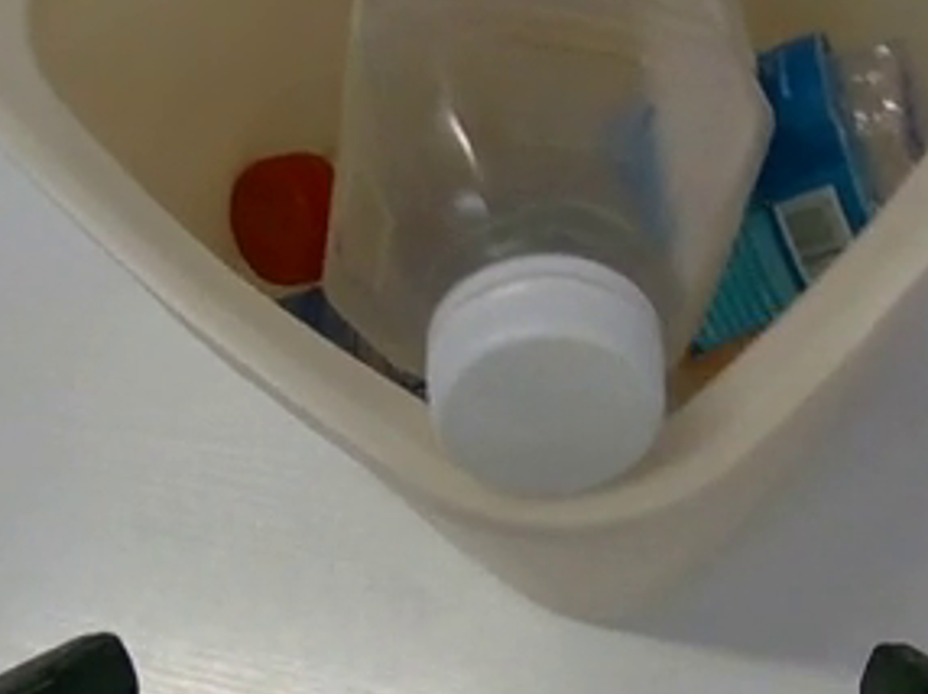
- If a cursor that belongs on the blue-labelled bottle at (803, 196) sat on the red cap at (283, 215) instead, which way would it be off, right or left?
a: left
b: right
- a
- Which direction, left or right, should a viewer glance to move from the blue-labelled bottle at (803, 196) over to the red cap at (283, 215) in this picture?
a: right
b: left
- b
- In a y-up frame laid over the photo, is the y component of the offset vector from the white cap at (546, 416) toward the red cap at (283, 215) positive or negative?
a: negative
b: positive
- b
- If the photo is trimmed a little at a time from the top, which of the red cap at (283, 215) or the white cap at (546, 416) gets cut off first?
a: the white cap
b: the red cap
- b
